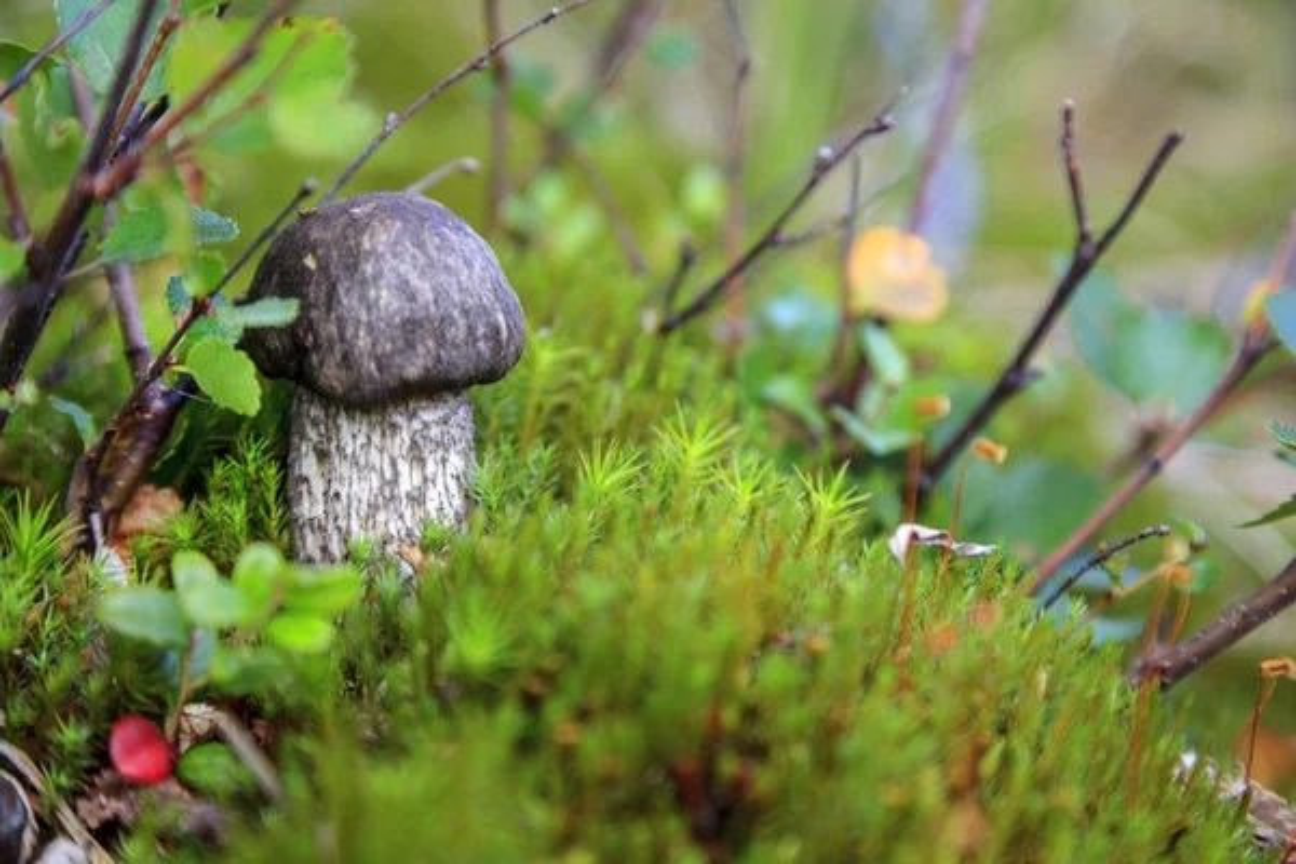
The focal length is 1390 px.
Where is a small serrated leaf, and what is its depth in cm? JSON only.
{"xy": [158, 234], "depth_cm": 23.8}
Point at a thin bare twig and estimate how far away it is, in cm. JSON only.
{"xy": [1057, 301], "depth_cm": 31.8}
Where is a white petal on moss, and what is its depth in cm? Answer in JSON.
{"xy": [932, 541], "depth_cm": 26.7}
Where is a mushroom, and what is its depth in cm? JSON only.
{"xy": [383, 366], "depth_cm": 25.0}
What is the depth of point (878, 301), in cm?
36.2
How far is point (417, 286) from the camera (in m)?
0.251
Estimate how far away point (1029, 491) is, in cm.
34.6
